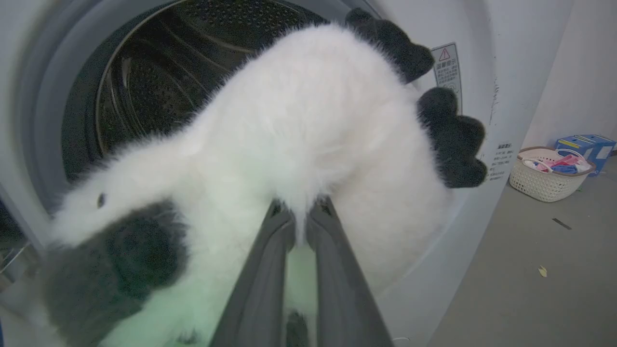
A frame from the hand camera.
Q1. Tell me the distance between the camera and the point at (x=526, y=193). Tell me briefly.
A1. The camera is 1008 mm from the point at (x=526, y=193).

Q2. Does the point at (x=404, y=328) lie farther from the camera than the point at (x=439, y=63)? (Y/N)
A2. Y.

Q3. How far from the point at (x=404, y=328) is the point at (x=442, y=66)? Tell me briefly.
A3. Approximately 406 mm.

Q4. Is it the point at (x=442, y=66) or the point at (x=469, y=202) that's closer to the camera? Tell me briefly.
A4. The point at (x=442, y=66).

